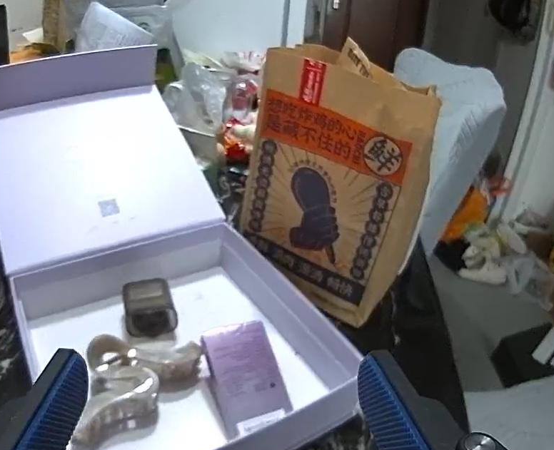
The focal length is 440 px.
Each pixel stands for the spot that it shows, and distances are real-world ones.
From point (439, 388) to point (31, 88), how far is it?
0.530m

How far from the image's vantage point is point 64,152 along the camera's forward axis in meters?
0.418

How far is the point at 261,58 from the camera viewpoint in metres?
0.994

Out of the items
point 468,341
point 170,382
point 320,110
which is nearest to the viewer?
point 170,382

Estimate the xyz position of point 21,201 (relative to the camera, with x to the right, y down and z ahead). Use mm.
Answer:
(-243, -24, 370)

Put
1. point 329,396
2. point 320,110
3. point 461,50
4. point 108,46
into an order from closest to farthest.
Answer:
point 329,396
point 320,110
point 108,46
point 461,50

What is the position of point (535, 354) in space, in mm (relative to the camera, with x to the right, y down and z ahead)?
(864, 413, 1223)

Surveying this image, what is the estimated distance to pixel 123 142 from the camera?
17.79 inches

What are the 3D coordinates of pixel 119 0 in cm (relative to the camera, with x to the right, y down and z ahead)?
(-24.6, -37.0, 61.5)

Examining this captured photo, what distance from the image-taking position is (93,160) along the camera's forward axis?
16.76 inches

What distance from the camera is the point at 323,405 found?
283 millimetres

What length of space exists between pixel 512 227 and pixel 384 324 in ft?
5.988

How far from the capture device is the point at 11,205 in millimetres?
364

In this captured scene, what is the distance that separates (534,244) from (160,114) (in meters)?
1.986

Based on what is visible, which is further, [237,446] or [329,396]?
[329,396]

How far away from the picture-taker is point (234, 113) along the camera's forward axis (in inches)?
28.86

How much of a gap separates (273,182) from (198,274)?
0.421 feet

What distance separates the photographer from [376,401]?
102 millimetres

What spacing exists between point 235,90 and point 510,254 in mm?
1632

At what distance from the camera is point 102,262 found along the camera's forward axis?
1.241 ft

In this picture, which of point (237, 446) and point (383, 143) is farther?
point (383, 143)

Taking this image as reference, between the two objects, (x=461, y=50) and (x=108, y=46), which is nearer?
(x=108, y=46)

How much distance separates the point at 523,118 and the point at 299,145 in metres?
1.810
